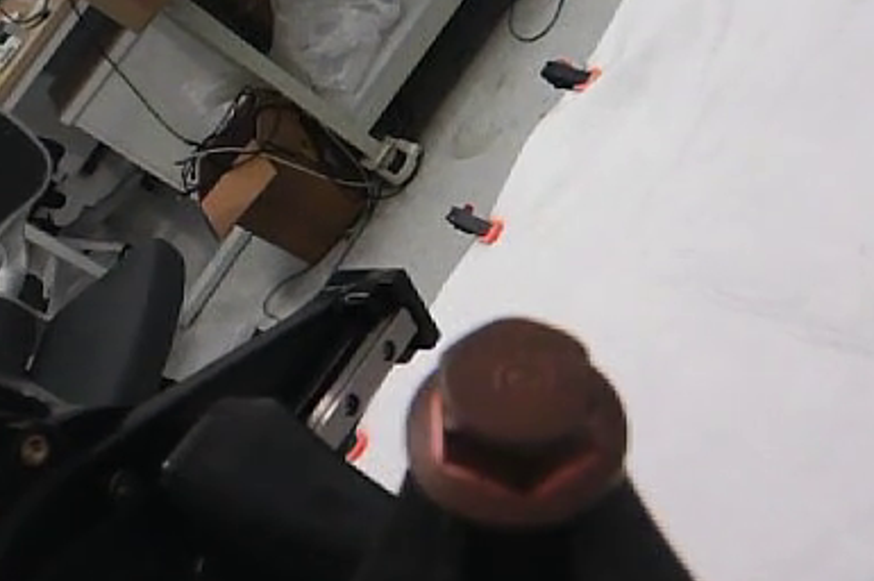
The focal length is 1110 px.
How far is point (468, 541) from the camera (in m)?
0.098
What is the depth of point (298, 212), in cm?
272.3
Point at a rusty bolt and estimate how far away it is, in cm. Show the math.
Location: (516, 427)
Edge pixels: (409, 424), (625, 424)
Size in pixels = 625 - 409 = 216 px
True size ~ 2.0 cm
Distance = focal length * true size / size in pixels = 1110 * 2.0 / 216 = 10.3 cm
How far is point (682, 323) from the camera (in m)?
0.581
